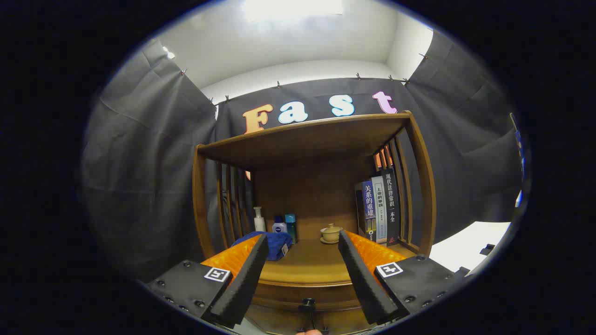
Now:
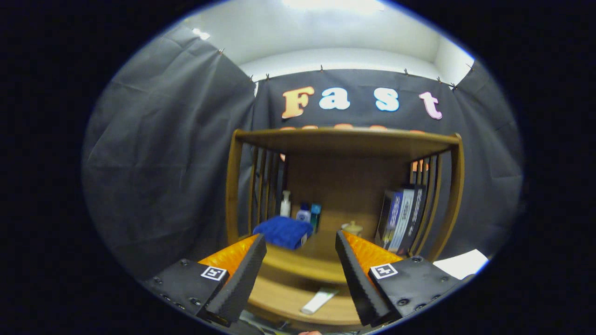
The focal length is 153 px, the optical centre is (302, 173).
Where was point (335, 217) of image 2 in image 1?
[311, 224]
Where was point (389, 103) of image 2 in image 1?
[344, 108]
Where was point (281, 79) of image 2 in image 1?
[240, 100]
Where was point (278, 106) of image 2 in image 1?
[239, 127]
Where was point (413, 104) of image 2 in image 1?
[367, 105]
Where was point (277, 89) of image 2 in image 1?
[237, 110]
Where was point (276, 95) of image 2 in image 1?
[237, 116]
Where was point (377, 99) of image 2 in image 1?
[333, 107]
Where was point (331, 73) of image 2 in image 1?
[287, 88]
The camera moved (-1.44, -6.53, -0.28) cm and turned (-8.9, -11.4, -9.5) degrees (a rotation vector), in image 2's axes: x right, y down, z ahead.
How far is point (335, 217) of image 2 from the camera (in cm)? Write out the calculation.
Same point in image 1: (311, 224)
Lens distortion: too large to triangulate
Estimated depth: about 70.8 cm
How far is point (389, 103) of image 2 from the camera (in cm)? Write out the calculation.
Same point in image 1: (344, 108)
Lens distortion: too large to triangulate
Estimated depth: about 112.2 cm
